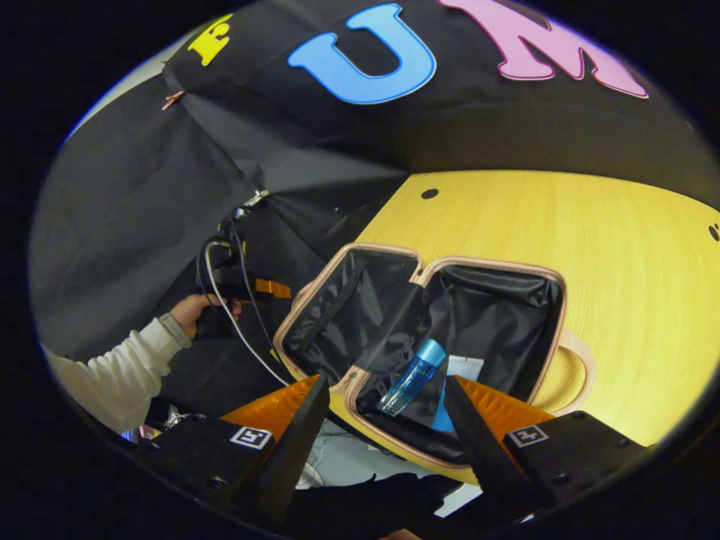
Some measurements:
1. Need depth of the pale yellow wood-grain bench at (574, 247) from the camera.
30.8cm.
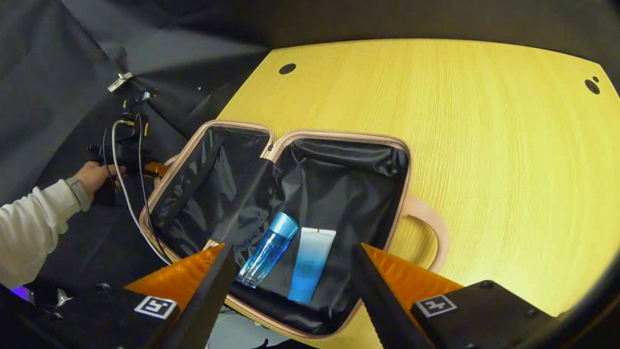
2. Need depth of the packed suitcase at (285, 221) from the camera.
38.1cm.
